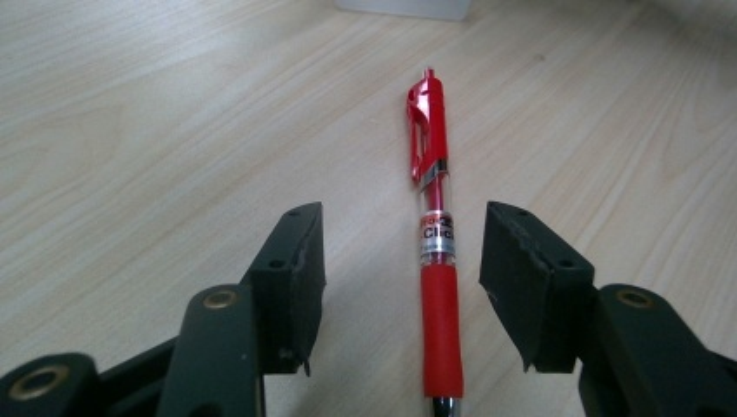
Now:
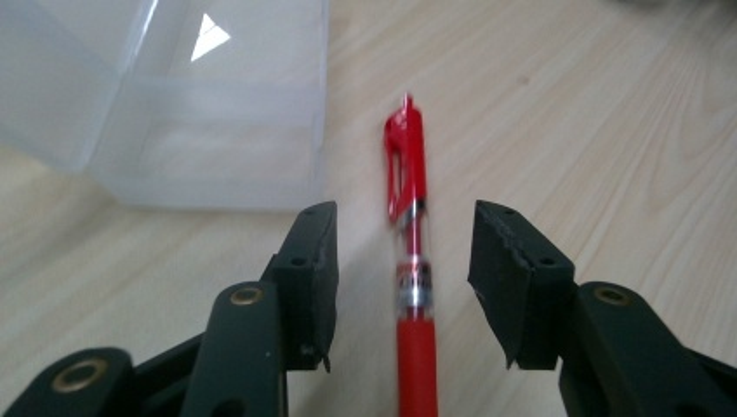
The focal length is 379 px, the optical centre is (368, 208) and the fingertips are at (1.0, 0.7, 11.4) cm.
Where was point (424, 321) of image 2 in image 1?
[447, 265]
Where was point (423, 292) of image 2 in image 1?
[446, 242]
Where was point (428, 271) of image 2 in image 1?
[450, 225]
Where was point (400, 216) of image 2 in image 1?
[423, 177]
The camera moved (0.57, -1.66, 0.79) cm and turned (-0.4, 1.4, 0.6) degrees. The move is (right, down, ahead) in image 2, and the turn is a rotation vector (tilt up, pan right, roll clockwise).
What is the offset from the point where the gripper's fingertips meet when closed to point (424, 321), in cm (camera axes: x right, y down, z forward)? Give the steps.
Same point in image 1: (447, 265)
Lens distortion: small
Corrected for the turn = (447, 265) rotated by (0.4, -1.4, -0.6) degrees = (438, 261)
Shift in y = 261 − 321 = -60 px
Pixels from centre = 261 − 208 = 53 px
Depth = (focal length × move down − pixels from centre × move ahead) / shift = (379 × (-1.66) − 53 × 0.79) / (-60) = (-629.14 − 41.87) / (-60) = -671.01 / (-60) = 11.2 cm
Right of the camera = (x − centre x) × depth / focal length = (424 − 368) × 11.2 / 379 = 1.7 cm
Down from the camera = (y − centre y) × depth / focal length = (321 − 208) × 11.2 / 379 = 3.3 cm
Offset = (right, down, depth) − fingertips = (1.7, 3.3, 11.2) − (1.0, 0.7, 11.4) = (0.7, 2.6, -0.2) cm
Would the fingertips close on that exact spot? no
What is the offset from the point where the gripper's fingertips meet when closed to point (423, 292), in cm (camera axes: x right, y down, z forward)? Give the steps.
Same point in image 1: (446, 242)
Lens distortion: small
Corrected for the turn = (446, 242) rotated by (0.4, -1.4, -0.6) degrees = (437, 238)
Shift in y = 238 − 292 = -54 px
Pixels from centre = 238 − 208 = 30 px
Depth = (focal length × move down − pixels from centre × move ahead) / shift = (379 × (-1.66) − 30 × 0.79) / (-54) = (-629.14 − 23.7) / (-54) = -652.84 / (-54) = 12.1 cm
Right of the camera = (x − centre x) × depth / focal length = (423 − 368) × 12.1 / 379 = 1.8 cm
Down from the camera = (y − centre y) × depth / focal length = (292 − 208) × 12.1 / 379 = 2.7 cm
Offset = (right, down, depth) − fingertips = (1.8, 2.7, 12.1) − (1.0, 0.7, 11.4) = (0.8, 2.0, 0.7) cm
Would the fingertips close on that exact spot? no
